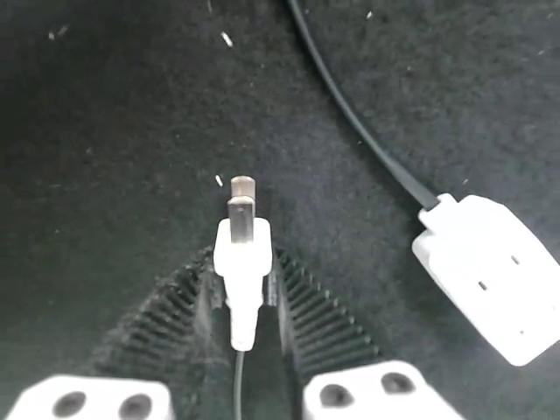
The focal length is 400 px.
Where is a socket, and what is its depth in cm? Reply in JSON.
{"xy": [490, 276], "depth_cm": 11.8}
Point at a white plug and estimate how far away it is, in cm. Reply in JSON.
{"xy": [238, 246], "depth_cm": 11.0}
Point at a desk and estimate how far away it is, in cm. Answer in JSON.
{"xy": [106, 105], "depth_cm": 11.4}
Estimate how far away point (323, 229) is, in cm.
12.8
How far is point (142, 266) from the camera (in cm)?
12.7
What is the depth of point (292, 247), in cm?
12.9
